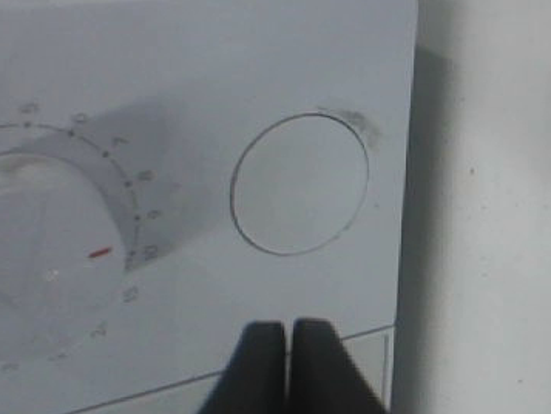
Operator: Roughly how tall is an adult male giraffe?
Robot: About 5 to 5.5 metres
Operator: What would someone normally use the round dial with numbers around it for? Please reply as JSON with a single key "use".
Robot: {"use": "turning it to choose a setting"}
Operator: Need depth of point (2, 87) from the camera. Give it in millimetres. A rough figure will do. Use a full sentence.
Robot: Point (2, 87) is at a depth of 147 millimeters.
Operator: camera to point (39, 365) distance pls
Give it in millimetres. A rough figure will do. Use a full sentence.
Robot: The distance between the camera and point (39, 365) comes out to 173 millimeters.
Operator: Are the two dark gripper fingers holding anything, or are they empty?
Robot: They look empty.
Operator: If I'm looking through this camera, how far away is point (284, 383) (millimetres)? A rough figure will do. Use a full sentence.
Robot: From the viewpoint of this photo, point (284, 383) is 100 millimeters away.
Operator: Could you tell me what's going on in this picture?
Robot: A gripper's two dark fingertips are in front of a pale panel that has a numbered dial with a red mark on the left and a plain round circle to its right.
